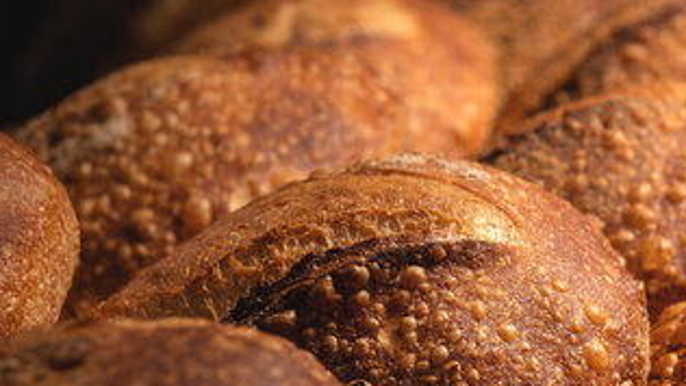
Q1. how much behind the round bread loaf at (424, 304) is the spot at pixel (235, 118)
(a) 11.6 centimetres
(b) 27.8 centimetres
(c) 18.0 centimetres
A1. (a) 11.6 centimetres

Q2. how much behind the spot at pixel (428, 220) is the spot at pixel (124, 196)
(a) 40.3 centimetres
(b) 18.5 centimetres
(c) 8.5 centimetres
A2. (c) 8.5 centimetres

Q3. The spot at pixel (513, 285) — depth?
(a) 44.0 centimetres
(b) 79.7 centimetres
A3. (a) 44.0 centimetres

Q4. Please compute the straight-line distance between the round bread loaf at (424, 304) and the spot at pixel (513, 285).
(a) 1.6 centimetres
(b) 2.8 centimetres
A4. (b) 2.8 centimetres

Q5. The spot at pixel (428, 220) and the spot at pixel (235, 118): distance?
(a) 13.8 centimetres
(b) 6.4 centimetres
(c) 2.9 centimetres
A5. (a) 13.8 centimetres

